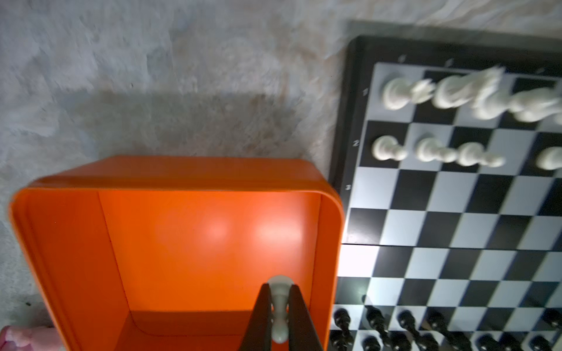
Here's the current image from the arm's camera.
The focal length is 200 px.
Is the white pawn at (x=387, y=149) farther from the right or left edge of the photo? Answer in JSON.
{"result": "left"}

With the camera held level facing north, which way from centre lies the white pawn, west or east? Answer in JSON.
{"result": "east"}

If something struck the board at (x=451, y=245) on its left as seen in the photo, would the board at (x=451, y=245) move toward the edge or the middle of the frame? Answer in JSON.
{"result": "the edge"}

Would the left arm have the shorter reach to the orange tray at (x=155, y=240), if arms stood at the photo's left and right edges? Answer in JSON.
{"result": "yes"}

